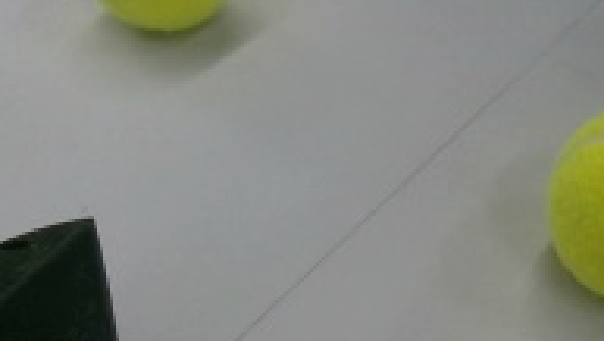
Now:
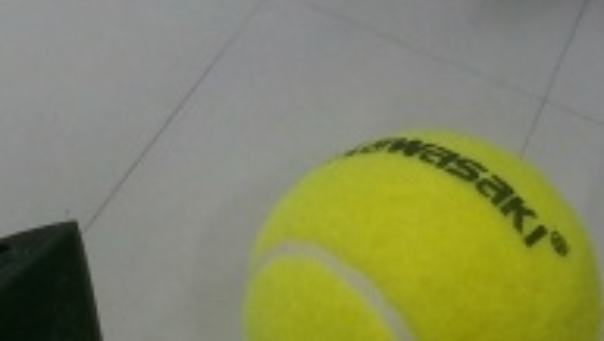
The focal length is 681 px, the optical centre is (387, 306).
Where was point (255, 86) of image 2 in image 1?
[534, 107]
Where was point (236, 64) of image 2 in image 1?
[522, 94]
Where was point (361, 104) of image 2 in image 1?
hidden
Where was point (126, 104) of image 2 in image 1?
[455, 106]
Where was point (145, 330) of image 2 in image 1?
[464, 218]
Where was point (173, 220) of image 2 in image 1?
[482, 168]
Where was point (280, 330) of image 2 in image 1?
[586, 174]
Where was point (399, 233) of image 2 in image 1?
out of view
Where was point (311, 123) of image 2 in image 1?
[569, 131]
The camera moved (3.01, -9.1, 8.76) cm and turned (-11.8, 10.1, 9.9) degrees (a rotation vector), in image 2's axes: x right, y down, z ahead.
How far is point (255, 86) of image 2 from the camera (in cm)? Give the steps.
Match in image 1: (534, 107)
Lens distortion: small
With the camera's turn undone = (534, 107) rotated by (11.8, -10.1, -9.9) degrees = (368, -66)
Shift in y = -66 - 86 = -152 px
Pixels from centre = -66 - 306 = -372 px
Depth = (focal length · move down - pixels from centre · move ahead) / shift = (681 · (-9.1) - (-372) · 8.76) / (-152) = (-6197.1 - (-3258.72)) / (-152) = -2938.38 / (-152) = 19.3 cm
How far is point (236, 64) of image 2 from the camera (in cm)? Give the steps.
Match in image 1: (522, 94)
Lens distortion: small
With the camera's turn undone = (522, 94) rotated by (11.8, -10.1, -9.9) degrees = (353, -80)
Shift in y = -80 - 64 = -144 px
Pixels from centre = -80 - 306 = -386 px
Depth = (focal length · move down - pixels from centre · move ahead) / shift = (681 · (-9.1) - (-386) · 8.76) / (-144) = (-6197.1 - (-3381.36)) / (-144) = -2815.74 / (-144) = 19.6 cm
